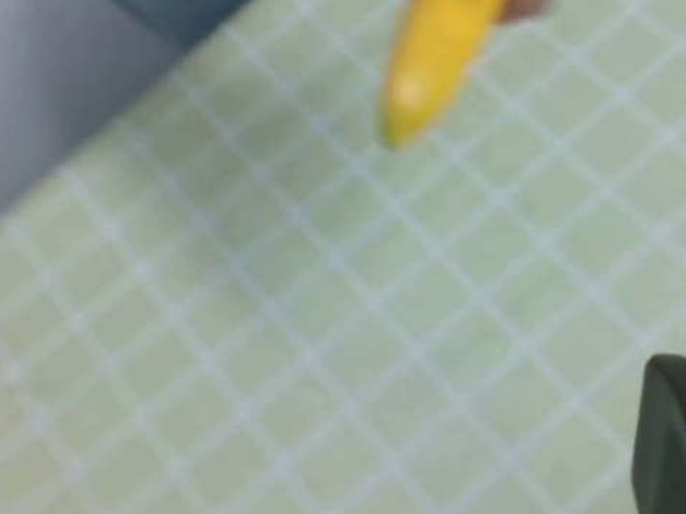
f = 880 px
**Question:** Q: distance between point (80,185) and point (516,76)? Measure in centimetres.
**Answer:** 30.5

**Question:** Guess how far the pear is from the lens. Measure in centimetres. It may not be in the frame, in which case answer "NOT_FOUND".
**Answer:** NOT_FOUND

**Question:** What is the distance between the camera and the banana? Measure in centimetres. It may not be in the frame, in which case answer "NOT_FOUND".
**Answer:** 34.5

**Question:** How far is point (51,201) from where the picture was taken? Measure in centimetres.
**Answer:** 61.8

